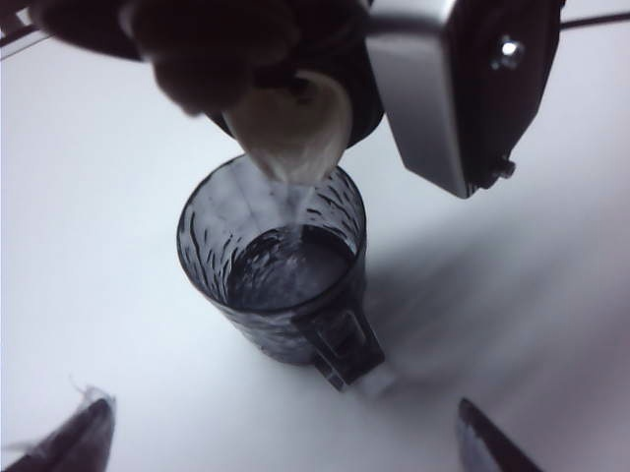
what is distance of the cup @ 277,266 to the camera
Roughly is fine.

approx. 257 mm

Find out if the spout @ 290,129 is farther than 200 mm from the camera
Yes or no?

no

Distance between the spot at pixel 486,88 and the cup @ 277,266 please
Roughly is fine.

approx. 174 mm

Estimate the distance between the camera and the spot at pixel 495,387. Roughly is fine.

approx. 234 mm

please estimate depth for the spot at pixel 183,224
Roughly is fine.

approx. 183 mm

